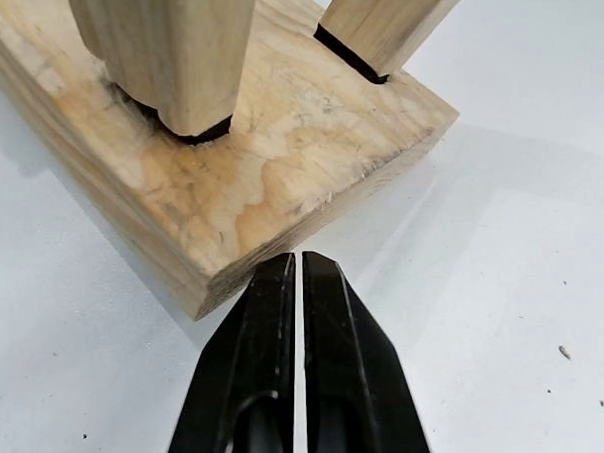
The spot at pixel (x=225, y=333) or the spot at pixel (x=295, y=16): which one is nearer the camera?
The spot at pixel (x=225, y=333).

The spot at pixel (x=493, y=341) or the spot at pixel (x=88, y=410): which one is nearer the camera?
The spot at pixel (x=88, y=410).

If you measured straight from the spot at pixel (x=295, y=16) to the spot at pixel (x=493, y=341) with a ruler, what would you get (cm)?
16.4 centimeters.

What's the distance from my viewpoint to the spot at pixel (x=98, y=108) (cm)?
8.4 centimeters.

